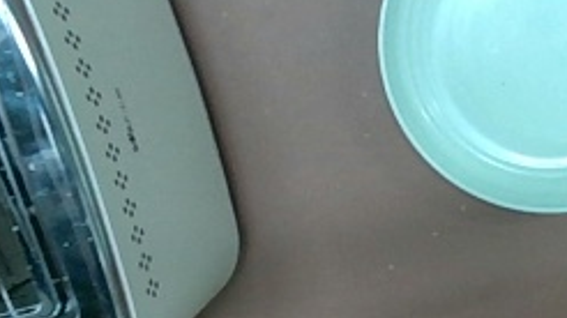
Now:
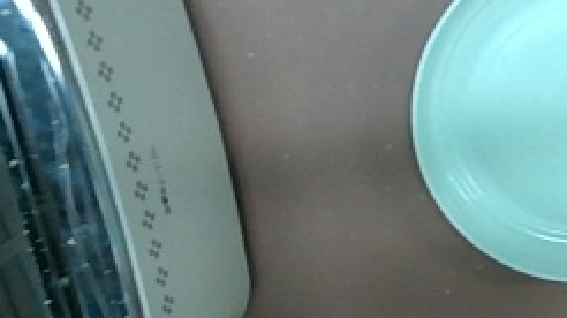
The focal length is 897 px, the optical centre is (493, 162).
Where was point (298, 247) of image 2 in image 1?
[285, 199]
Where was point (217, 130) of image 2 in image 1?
[196, 86]
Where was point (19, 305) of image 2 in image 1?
[2, 244]
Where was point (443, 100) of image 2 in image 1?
[411, 40]
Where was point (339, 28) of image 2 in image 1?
out of view
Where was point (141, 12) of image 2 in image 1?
out of view
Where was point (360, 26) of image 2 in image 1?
out of view
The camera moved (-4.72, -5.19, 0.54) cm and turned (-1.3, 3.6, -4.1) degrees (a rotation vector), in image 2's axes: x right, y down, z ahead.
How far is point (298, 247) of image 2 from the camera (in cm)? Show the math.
Match in image 1: (285, 199)
Lens distortion: small
Without the rotation = (285, 199) rotated by (1.3, -3.6, 4.1) degrees = (223, 162)
Shift in y = 162 - 247 = -85 px
Pixels from centre = 162 - 162 = 0 px
Depth = (focal length * move down - pixels from centre * move ahead) / shift = (897 * (-5.19) - 0 * 0.54) / (-85) = (-4655.43 - 0) / (-85) = -4655.43 / (-85) = 54.8 cm
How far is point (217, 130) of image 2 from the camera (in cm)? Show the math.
Match in image 1: (196, 86)
Lens distortion: small
Without the rotation = (196, 86) rotated by (1.3, -3.6, 4.1) degrees = (138, 40)
Shift in y = 40 - 130 = -90 px
Pixels from centre = 40 - 162 = -122 px
Depth = (focal length * move down - pixels from centre * move ahead) / shift = (897 * (-5.19) - (-122) * 0.54) / (-90) = (-4655.43 - (-65.88)) / (-90) = -4589.55 / (-90) = 51.0 cm
